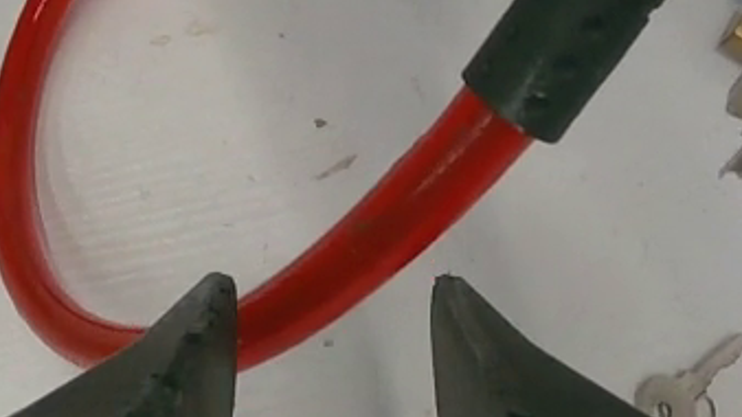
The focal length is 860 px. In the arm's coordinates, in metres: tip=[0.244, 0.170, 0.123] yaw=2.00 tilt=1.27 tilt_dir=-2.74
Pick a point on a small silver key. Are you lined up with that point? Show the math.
Small silver key: pixel (677, 398)
Going straight down, the gripper lands at: (337, 296)
Error right in the picture ≈ 0.116 m
Error up in the picture ≈ 0.002 m
Picture right, in the arm's axes = (cos(yaw), sin(yaw)) = (cos(2.00), sin(2.00)) = (-0.416, 0.909)
Picture up, in the arm's axes = (-sin(yaw), cos(yaw)) = (-0.909, -0.416)
Move = error right · picture right + error up · picture up = 0.116 · (-0.416, 0.909) + 0.002 · (-0.909, -0.416) = (-0.050, 0.105) m
Goal = tip + move = (0.244, 0.170) + (-0.050, 0.105) = (0.194, 0.275) m
Distance to move = √((-0.050)² + 0.105²) = 0.116 m
Lined up (within 0.02 m)? 0.116 ≥ 0.02, so no
